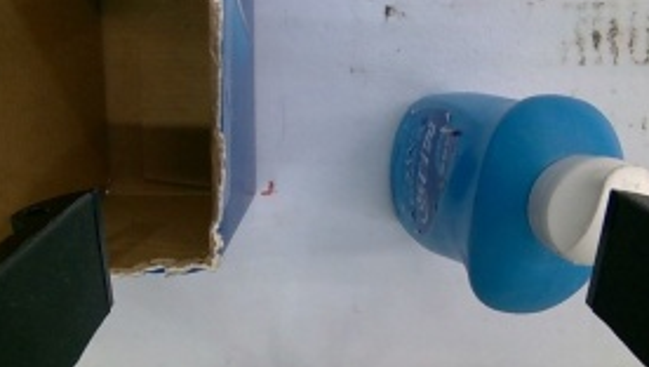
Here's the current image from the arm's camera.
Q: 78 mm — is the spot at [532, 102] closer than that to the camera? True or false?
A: false
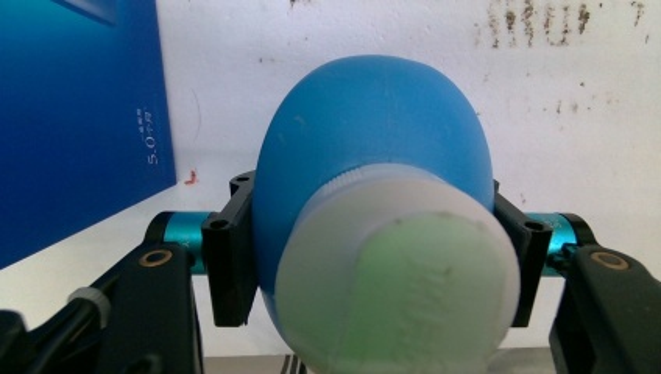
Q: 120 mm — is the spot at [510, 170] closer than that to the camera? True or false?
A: false
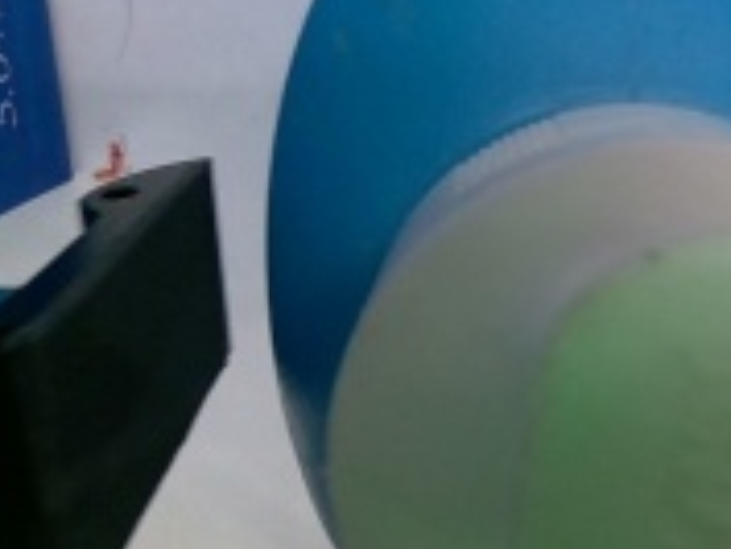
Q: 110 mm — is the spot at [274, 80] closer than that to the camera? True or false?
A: false
